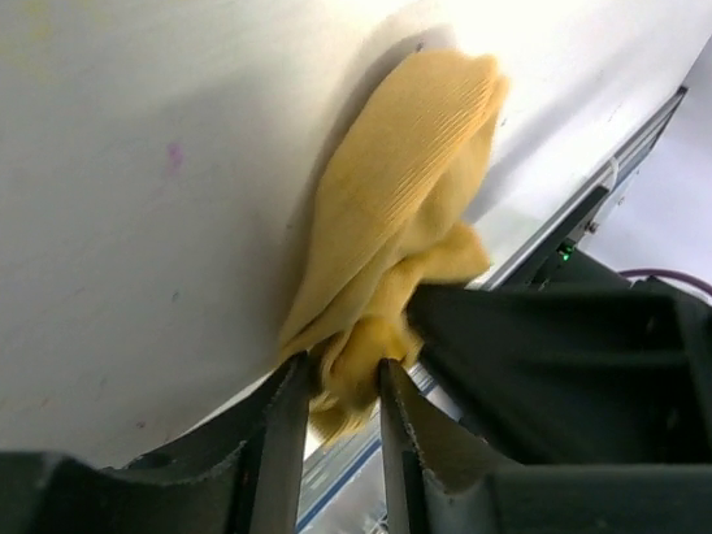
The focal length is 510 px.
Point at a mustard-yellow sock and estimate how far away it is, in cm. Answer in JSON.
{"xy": [398, 185], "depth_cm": 10.1}
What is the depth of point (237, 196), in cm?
9.4
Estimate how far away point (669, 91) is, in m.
0.45
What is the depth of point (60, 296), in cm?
7.6
